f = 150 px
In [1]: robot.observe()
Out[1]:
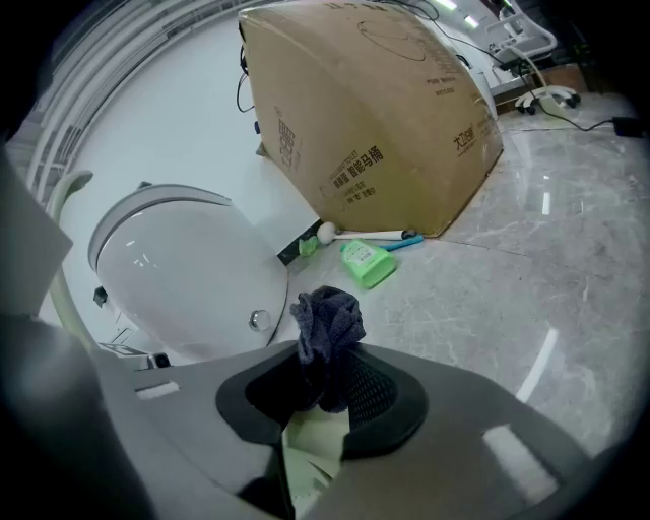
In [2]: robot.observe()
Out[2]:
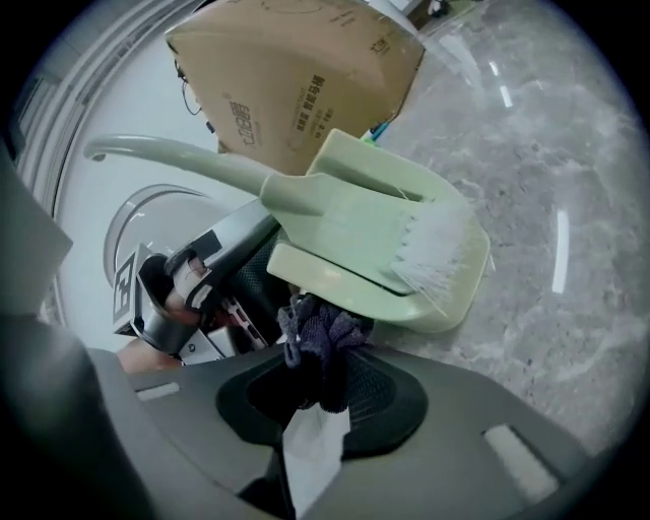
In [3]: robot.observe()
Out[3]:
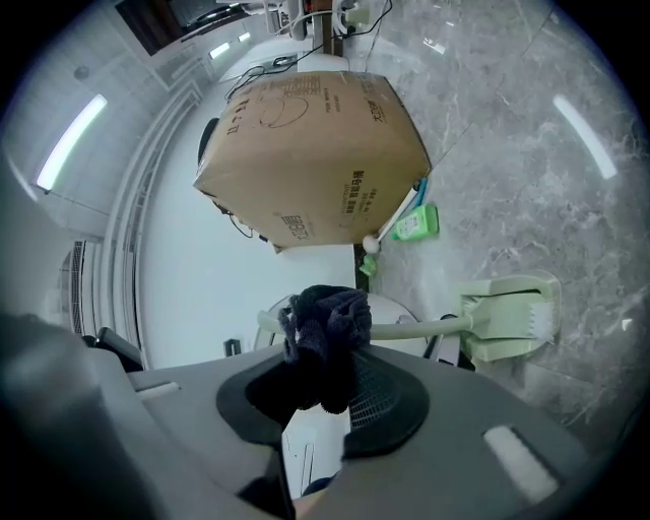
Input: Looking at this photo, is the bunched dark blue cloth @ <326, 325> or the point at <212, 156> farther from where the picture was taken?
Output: Farther: the point at <212, 156>
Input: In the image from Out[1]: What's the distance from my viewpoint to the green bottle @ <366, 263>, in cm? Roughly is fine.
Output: It's about 28 cm away.
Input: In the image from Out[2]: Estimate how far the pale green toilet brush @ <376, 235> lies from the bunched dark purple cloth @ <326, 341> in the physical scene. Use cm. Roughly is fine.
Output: Straight line: 7 cm.
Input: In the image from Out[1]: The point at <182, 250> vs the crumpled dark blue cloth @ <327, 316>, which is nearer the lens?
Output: The crumpled dark blue cloth @ <327, 316> is in front.
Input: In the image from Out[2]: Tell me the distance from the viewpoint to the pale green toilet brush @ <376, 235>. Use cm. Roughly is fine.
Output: It's about 8 cm away.
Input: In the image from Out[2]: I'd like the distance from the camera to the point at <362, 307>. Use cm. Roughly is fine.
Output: 9 cm from the camera.
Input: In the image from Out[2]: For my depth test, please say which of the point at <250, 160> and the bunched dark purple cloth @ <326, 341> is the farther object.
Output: The point at <250, 160> is further away.
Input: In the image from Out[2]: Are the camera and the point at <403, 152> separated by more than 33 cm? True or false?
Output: False
